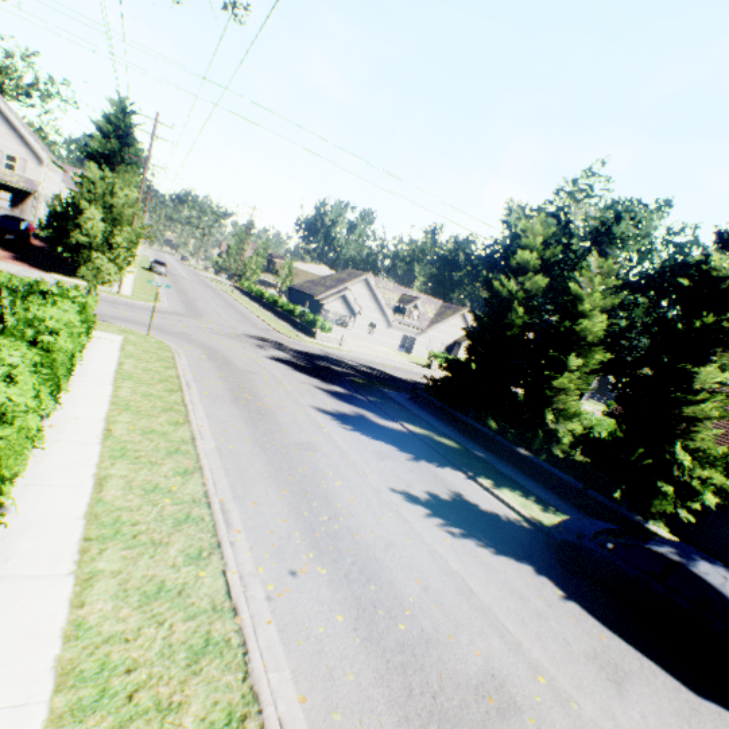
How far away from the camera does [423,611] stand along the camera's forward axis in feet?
23.2

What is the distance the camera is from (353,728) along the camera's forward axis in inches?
187

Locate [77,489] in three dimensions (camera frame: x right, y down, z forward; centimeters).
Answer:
(-484, 213, 724)

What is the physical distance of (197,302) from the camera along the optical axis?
3825cm

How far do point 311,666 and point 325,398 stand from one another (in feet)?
45.6

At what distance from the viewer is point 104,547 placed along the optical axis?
6.13 metres

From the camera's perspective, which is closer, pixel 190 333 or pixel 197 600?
pixel 197 600

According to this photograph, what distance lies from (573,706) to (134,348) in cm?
1710

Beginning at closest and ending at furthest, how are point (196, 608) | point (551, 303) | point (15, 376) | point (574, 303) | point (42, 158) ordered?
point (196, 608)
point (15, 376)
point (574, 303)
point (551, 303)
point (42, 158)

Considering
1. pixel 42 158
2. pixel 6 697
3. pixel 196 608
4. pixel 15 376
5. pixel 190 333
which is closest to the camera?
pixel 6 697

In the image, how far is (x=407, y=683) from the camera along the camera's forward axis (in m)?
5.55

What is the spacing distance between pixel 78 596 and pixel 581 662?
7.61 meters

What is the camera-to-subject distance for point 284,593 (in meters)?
6.50

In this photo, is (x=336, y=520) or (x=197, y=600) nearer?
(x=197, y=600)

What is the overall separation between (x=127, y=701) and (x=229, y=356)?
17.9 meters

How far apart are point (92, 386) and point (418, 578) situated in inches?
392

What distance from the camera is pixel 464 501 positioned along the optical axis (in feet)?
40.3

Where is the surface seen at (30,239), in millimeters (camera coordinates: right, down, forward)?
(-25474, -9492, 33247)

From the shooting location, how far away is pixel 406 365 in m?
40.1

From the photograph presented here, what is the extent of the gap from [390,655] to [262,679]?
192cm

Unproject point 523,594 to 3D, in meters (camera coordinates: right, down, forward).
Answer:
(3.17, 4.61, 8.47)

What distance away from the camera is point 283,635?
5.72m

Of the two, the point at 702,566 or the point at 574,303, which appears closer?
the point at 702,566
